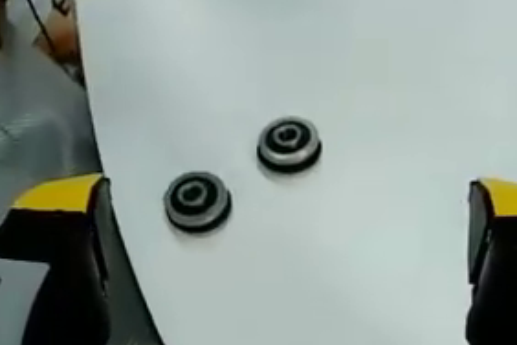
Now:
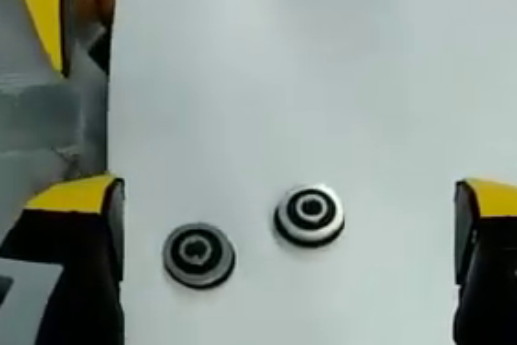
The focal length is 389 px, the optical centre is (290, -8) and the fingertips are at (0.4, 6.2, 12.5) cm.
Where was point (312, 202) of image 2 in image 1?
[288, 131]
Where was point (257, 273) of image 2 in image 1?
[251, 208]
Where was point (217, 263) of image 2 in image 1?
[213, 202]
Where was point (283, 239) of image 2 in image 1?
[267, 169]
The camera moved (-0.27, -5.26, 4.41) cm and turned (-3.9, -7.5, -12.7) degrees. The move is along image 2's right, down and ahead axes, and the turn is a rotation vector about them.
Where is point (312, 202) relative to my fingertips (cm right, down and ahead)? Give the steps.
Match in image 1: (288, 131)
Lens distortion: too large to triangulate
Estimated depth ≈ 21.8 cm
Right of the camera ≈ 1.4 cm
Down from the camera ≈ 13.1 cm
From the fingertips = (right, down, depth) − fingertips = (1.4, 13.1, 21.8) − (0.4, 6.2, 12.5) = (1.0, 6.9, 9.3) cm
Between the fingers? no
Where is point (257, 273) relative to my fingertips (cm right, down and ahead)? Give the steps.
Match in image 1: (251, 208)
Lens distortion: too large to triangulate
Estimated depth ≈ 18.9 cm
Right of the camera ≈ -2.0 cm
Down from the camera ≈ 16.9 cm
From the fingertips = (right, down, depth) − fingertips = (-2.0, 16.9, 18.9) − (0.4, 6.2, 12.5) = (-2.4, 10.7, 6.4) cm
Between the fingers? no
